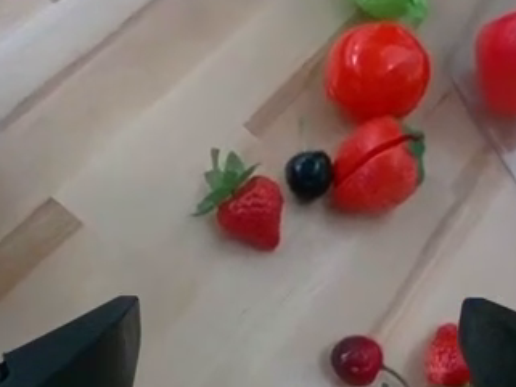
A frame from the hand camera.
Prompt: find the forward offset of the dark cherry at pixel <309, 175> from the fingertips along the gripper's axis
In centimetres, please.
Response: 15.3 cm

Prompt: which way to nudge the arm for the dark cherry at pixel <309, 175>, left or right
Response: right

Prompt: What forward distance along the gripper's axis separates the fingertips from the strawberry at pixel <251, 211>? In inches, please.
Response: 5.2 in

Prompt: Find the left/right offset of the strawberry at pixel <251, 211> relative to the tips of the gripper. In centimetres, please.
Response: left by 1.2 cm

